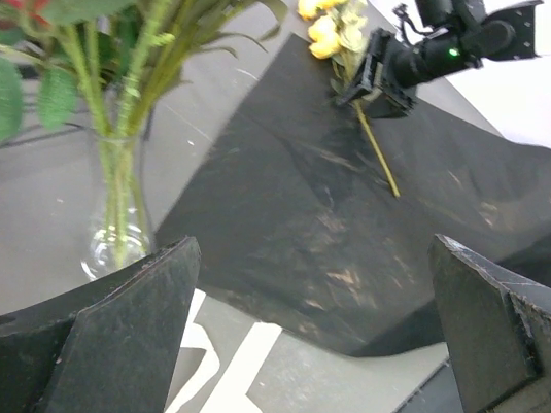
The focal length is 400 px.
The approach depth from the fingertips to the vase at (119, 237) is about 11.8 centimeters.
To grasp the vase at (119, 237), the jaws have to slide left.
